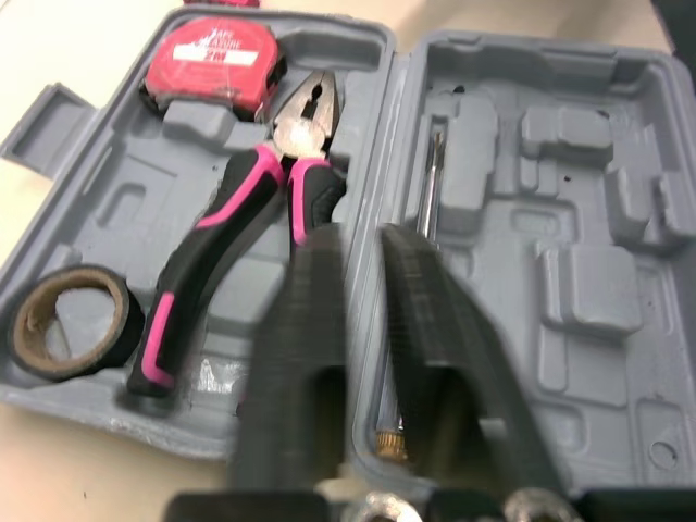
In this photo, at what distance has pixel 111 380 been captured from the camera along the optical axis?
135 millimetres

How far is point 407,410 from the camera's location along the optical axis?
0.070 m

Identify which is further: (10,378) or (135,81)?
(135,81)

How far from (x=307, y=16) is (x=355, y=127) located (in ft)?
0.260

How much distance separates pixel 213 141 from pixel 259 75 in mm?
38

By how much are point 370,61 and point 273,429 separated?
0.643ft

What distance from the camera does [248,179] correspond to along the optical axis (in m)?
0.163

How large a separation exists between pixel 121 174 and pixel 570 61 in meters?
0.209

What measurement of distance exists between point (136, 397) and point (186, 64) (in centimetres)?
14.8

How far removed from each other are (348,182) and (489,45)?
0.322 feet

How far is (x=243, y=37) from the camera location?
0.203 meters

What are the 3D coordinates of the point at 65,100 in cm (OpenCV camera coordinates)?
(-11.8, -6.7, 17.5)

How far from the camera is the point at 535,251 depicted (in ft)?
0.542

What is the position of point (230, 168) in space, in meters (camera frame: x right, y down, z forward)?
(-0.048, -0.038, 0.170)

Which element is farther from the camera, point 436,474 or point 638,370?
point 638,370

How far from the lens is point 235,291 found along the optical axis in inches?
6.19

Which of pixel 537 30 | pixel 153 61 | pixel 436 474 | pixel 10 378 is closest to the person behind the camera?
pixel 436 474

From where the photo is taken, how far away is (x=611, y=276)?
5.53 inches

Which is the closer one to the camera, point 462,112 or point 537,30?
point 462,112

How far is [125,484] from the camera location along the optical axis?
14.9cm

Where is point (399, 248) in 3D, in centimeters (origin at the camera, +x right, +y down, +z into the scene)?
(1.0, -0.3, 8.5)

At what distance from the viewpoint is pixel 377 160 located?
0.169 metres

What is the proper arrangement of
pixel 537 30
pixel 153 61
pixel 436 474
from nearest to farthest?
pixel 436 474 → pixel 153 61 → pixel 537 30
